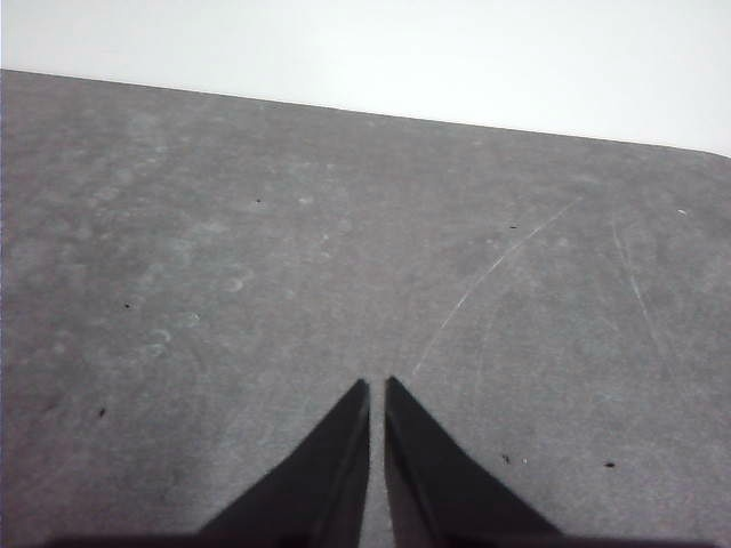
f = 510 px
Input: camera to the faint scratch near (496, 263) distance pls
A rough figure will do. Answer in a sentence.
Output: The depth of the faint scratch near (496, 263) is 411 mm.
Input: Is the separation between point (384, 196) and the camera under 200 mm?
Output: No
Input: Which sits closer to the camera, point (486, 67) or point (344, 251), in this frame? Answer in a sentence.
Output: Comparing how far point (486, 67) and point (344, 251) are from the camera, the nearer is point (344, 251).
